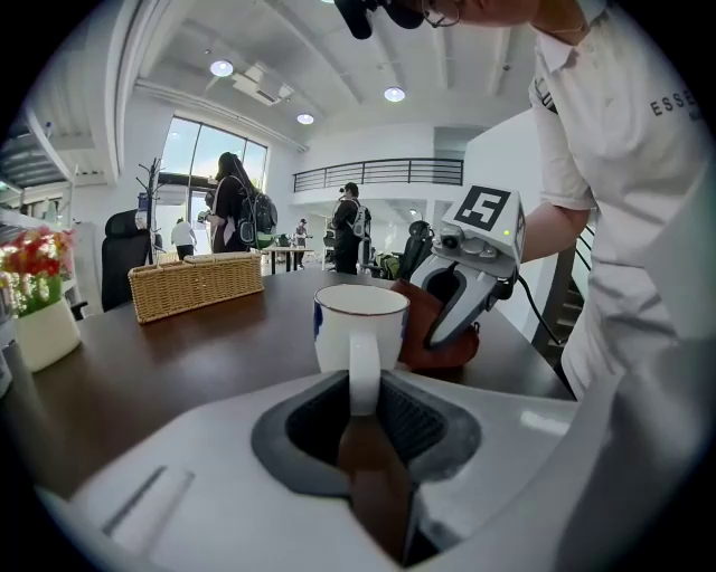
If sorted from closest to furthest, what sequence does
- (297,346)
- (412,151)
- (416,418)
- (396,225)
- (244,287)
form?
(416,418) → (297,346) → (244,287) → (412,151) → (396,225)

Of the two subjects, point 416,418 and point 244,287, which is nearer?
point 416,418

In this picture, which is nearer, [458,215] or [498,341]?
[458,215]

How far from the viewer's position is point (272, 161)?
15.495ft

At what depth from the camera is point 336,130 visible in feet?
15.312

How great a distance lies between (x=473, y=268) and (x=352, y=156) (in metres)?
6.269

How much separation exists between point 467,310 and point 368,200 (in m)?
5.594

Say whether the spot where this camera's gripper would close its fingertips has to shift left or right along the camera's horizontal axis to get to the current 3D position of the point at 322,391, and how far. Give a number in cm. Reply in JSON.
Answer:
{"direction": "left", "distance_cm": 2.6}

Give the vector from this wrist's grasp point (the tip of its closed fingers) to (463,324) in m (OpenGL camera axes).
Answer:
(0.096, 0.015, -0.039)

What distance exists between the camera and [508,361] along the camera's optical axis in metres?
0.185

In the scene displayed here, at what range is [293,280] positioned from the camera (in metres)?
0.575

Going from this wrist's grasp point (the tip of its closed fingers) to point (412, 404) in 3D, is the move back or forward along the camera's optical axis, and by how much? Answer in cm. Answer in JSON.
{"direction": "back", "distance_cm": 4.5}

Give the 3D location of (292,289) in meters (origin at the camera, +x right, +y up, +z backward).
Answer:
(-0.192, -0.011, -0.467)

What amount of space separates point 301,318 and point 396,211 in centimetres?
598.6

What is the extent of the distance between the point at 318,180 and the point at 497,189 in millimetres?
6667

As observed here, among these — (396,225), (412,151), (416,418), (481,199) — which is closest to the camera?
(416,418)

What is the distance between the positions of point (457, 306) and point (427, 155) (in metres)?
5.700

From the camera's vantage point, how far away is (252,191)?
3.604 feet

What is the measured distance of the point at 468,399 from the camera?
56 mm

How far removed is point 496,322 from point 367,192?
18.011 feet

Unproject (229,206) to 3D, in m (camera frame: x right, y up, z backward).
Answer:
(-0.945, 0.588, -0.988)

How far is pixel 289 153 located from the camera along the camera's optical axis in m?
5.140

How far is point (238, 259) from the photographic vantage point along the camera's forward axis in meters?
0.350

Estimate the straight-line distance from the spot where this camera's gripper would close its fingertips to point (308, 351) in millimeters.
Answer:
124

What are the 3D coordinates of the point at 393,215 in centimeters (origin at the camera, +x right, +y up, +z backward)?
(120.3, 249.4, -557.1)

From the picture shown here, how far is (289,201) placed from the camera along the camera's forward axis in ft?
18.858

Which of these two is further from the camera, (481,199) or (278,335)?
(278,335)
